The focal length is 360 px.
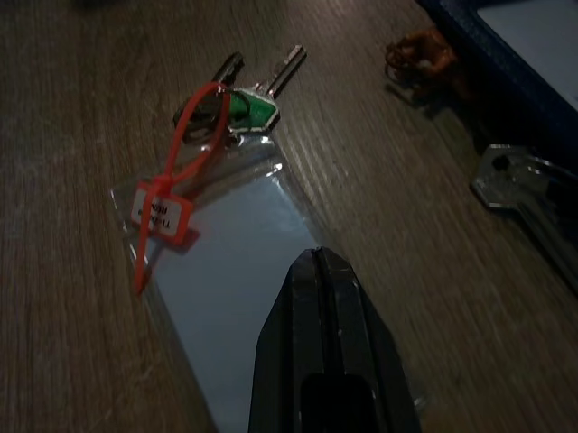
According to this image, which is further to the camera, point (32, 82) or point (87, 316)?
point (32, 82)

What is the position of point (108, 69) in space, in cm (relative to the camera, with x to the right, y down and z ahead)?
(-8.7, -7.2, 17.2)

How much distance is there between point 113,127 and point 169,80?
33 millimetres

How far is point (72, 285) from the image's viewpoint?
5.05 inches

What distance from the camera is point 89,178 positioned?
0.481 ft

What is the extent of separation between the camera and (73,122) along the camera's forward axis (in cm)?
16.0

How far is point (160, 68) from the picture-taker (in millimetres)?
169

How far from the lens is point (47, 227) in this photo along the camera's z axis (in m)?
0.139

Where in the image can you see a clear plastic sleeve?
[227,262]

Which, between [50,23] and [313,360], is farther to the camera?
[50,23]

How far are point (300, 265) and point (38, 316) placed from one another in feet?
0.322

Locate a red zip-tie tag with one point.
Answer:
(163,212)

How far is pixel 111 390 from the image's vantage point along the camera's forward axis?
0.113 meters

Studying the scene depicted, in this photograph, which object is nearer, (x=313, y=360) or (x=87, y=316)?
(x=313, y=360)

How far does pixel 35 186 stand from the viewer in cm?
14.7

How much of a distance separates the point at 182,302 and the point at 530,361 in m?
0.110

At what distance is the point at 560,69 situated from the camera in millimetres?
118

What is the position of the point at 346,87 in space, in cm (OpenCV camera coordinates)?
(2.5, -5.7, 15.7)

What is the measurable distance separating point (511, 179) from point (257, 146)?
9.3 centimetres
